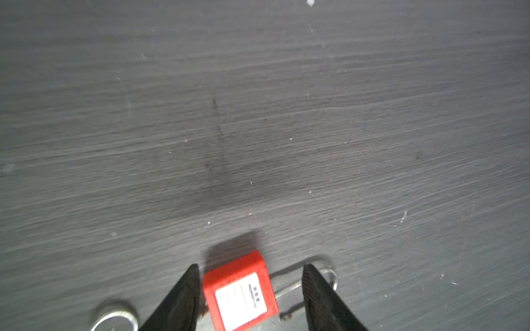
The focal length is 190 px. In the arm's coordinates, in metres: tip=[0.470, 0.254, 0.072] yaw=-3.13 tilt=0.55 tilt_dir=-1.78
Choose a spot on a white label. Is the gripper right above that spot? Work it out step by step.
White label: pixel (241, 295)
Spot straight below the gripper: (241, 238)
Error right in the picture ≈ -0.001 m
Error up in the picture ≈ -0.032 m
Picture right, in the arm's axes = (cos(yaw), sin(yaw)) = (cos(-3.13), sin(-3.13)) = (-1.000, -0.012)
Picture up, in the arm's axes = (-sin(yaw), cos(yaw)) = (0.012, -1.000)
Move = error right * picture right + error up * picture up = -0.001 * (-1.000, -0.012) + (-0.032) * (0.012, -1.000) = (0.001, 0.032) m
Target = tip + move = (0.470, 0.254) + (0.001, 0.032) = (0.471, 0.286) m
Distance to move = sqrt(0.001^2 + 0.032^2) = 0.032 m
Lined up (within 0.02 m)? 0.032 >= 0.02, so no
